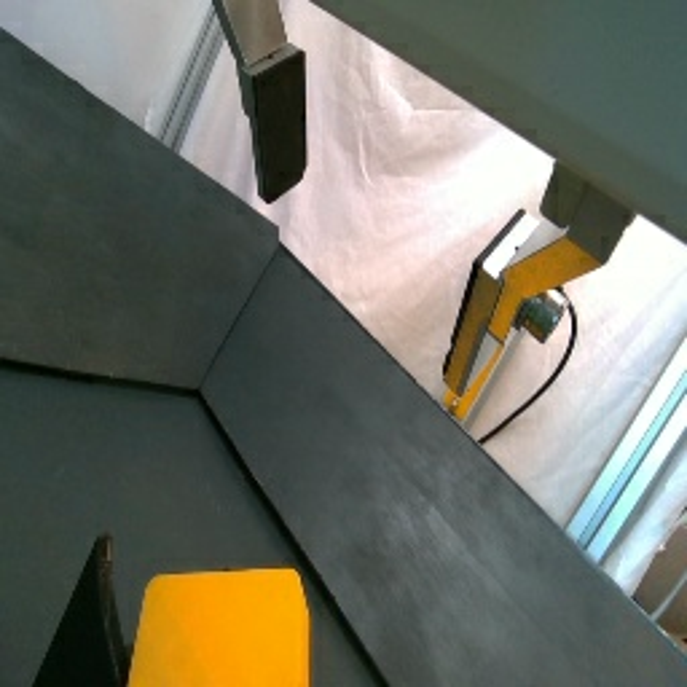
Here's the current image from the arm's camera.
Operator: Length of the straight line joining the spot at pixel (417, 527) and the spot at pixel (30, 296)? In centimeters, please. Number only.
Robot: 37.0
Operator: What depth would a depth sensor at the camera report for the spot at pixel (30, 296)? In centimeters, please. Number only.
Robot: 34.1
Operator: Is the spot at pixel (626, 336) nearer to the camera than the spot at pixel (519, 642), or the other way round?
Robot: spot at pixel (519, 642)
